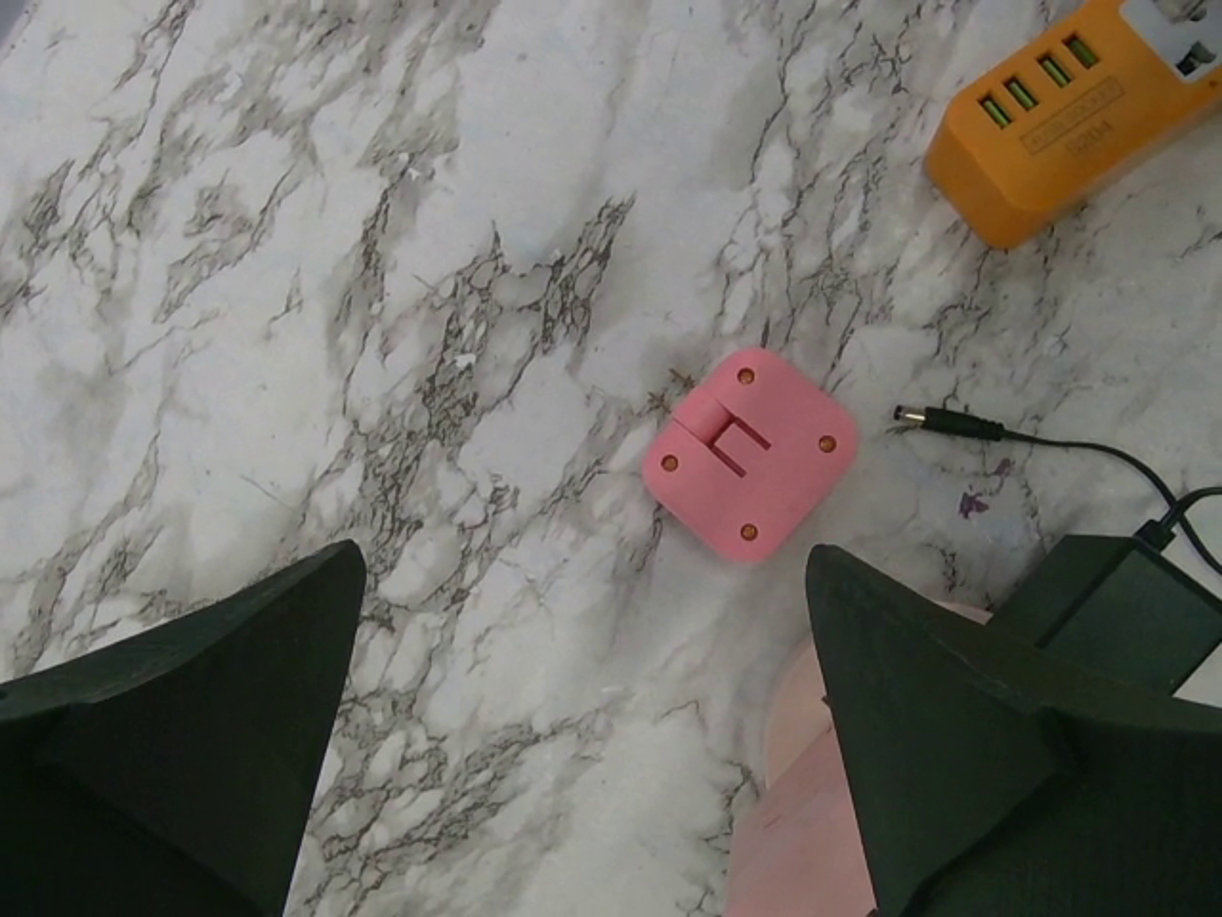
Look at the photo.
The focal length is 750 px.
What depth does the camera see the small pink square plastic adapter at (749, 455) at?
~25.7cm.
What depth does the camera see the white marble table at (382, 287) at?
~31.4cm.
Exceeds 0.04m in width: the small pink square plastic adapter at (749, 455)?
Yes.
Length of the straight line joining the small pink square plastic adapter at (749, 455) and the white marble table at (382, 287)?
~17.1cm.
